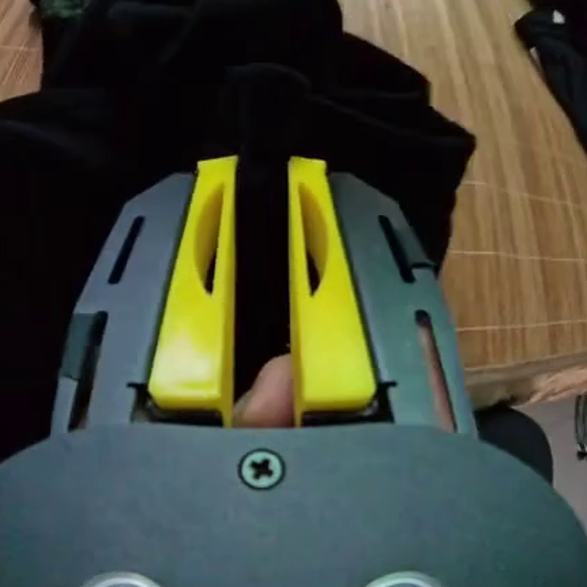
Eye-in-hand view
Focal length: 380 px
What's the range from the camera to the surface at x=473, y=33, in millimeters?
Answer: 444 mm.
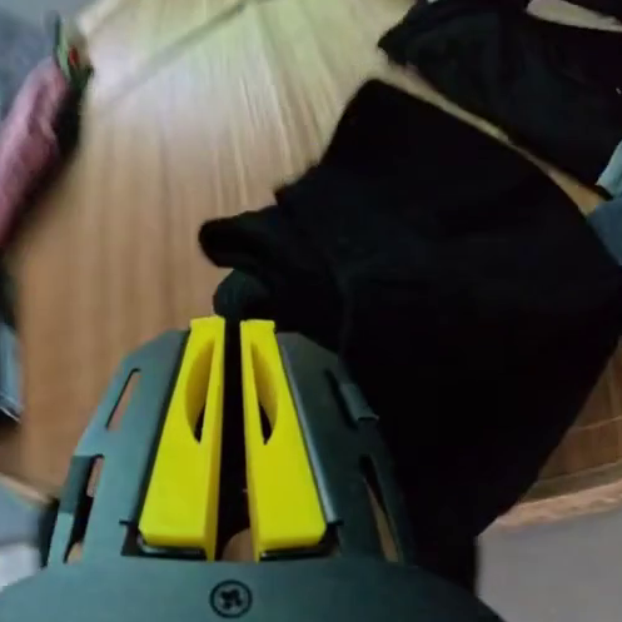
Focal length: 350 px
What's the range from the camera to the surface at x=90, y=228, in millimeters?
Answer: 571 mm.
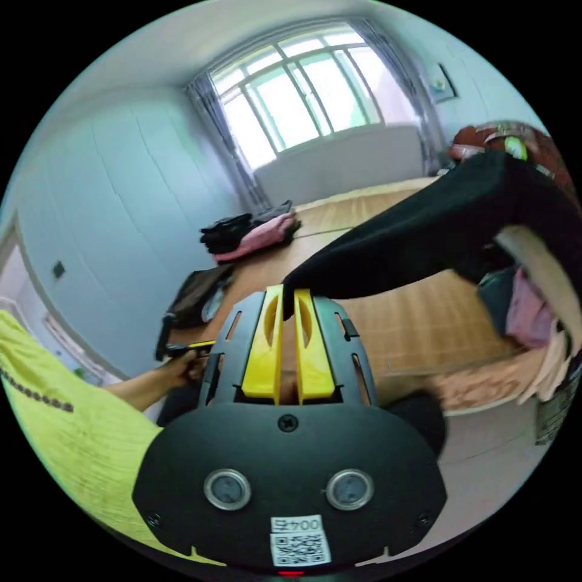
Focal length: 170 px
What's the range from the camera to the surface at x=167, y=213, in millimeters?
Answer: 1482 mm.
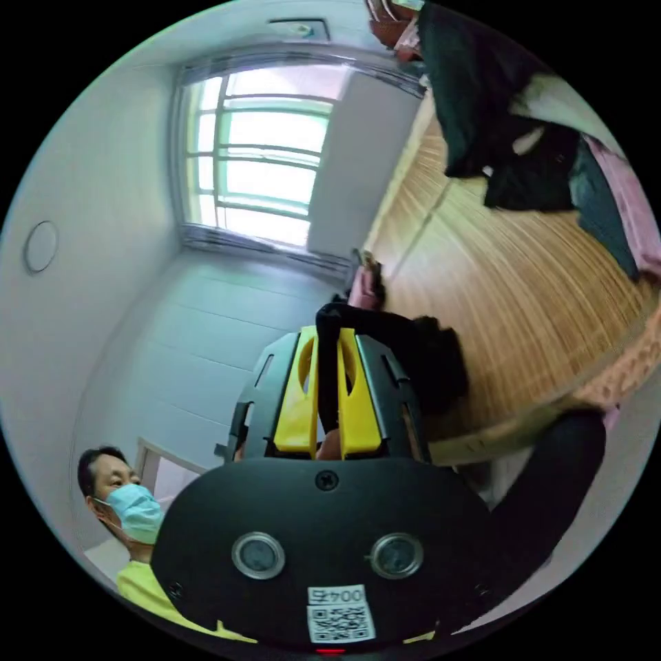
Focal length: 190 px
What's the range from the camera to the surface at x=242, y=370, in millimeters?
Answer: 2036 mm.
